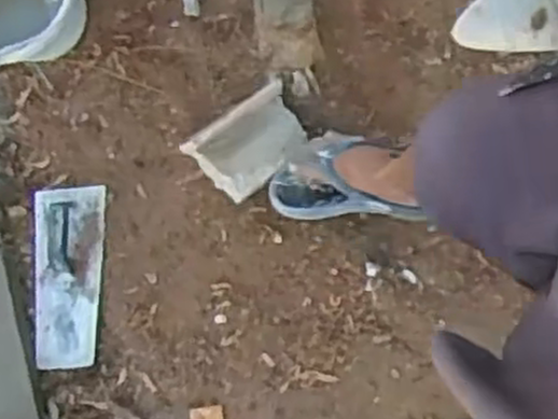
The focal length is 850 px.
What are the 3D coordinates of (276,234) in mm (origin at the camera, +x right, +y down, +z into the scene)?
(-4, 40, 1381)

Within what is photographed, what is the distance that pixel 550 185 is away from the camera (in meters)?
0.606

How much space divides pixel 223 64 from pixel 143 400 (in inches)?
23.08

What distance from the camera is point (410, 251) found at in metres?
1.365

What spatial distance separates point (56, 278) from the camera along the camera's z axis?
54.89 inches

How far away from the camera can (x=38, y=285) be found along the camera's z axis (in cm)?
139.5

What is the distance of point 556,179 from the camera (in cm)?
60.3

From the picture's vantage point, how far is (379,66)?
58.18 inches

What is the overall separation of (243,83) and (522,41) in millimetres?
781

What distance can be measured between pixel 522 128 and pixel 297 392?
0.747m

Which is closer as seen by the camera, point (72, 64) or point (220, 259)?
point (220, 259)

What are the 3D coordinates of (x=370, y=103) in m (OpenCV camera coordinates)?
(0.157, -0.181, 1.454)

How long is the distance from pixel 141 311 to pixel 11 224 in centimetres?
28.2

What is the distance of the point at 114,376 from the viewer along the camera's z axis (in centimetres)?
134.7

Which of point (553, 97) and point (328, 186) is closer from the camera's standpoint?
point (553, 97)

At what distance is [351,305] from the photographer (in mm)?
1339

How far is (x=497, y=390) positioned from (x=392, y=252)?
656 millimetres

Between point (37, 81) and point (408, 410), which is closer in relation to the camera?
point (408, 410)

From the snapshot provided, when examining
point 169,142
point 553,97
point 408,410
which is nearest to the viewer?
point 553,97

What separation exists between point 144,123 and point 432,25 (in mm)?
542

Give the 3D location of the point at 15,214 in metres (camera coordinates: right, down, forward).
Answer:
(-0.447, 0.009, 1.459)

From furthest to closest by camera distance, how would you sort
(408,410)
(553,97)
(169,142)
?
1. (169,142)
2. (408,410)
3. (553,97)

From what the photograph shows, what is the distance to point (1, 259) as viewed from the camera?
137.1 centimetres
